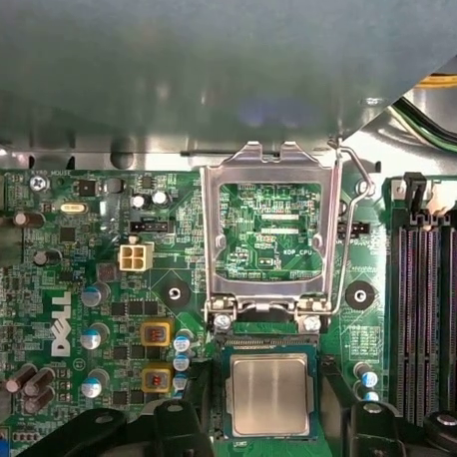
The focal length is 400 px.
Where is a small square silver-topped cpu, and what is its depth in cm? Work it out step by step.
Position in the image: (269, 404)
Opposite edges: (227, 395), (311, 395)
Span in pixels = 311 - 227 = 84 px
Actual span ~ 3.3 cm
Distance = focal length * actual span / span in pixels = 400 * 3.3 / 84 = 15.7 cm
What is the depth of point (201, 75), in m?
0.078
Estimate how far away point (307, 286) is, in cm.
15.4
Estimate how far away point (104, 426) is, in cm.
9.6
